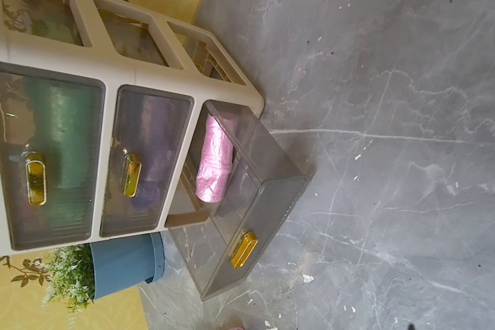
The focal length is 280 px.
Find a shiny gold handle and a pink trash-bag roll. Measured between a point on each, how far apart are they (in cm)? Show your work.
Shiny gold handle: pixel (249, 242), depth ≈ 28.0 cm
Pink trash-bag roll: pixel (216, 149), depth ≈ 33.5 cm
Offset across the image ≈ 10.6 cm
Depth offset = 33.5 - 28.0 = 5.5 cm
Total distance = √(offset across the image² + depth offset²) = √(10.6² + 5.5²) = 11.9 cm
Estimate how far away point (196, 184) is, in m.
0.360
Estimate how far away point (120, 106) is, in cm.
24.0
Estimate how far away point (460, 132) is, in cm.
19.0
